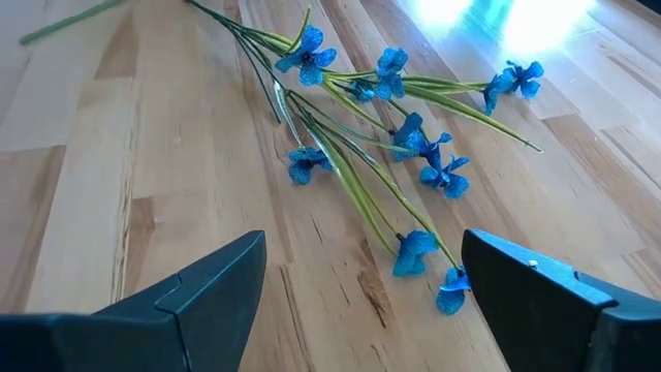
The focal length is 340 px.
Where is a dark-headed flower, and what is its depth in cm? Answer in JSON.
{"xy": [306, 158], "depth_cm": 22.5}
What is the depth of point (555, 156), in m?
0.252
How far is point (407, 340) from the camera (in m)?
0.167
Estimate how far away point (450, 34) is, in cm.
34.8
